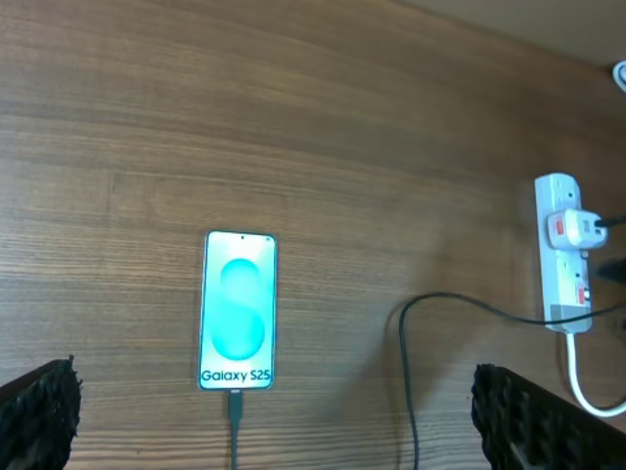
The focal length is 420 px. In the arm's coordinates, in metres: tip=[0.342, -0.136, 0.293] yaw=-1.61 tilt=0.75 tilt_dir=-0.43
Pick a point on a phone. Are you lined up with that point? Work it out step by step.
Phone: pixel (238, 328)
Going straight down, the gripper lands at: (166, 343)
Error right in the picture ~ 0.063 m
Error up in the picture ~ 0.014 m
Picture right, in the arm's axes = (cos(yaw), sin(yaw)) = (cos(-1.61), sin(-1.61)) = (-0.039, -0.999)
Picture up, in the arm's axes = (-sin(yaw), cos(yaw)) = (0.999, -0.039)
Move = error right * picture right + error up * picture up = 0.063 * (-0.039, -0.999) + 0.014 * (0.999, -0.039) = (0.012, -0.063) m
New position = tip + move = (0.342, -0.136) + (0.012, -0.063) = (0.354, -0.199) m
Length of the move = sqrt(0.012**2 + (-0.063)**2) = 0.064 m
Lined up (within 0.02 m)? 0.064 >= 0.02, so no
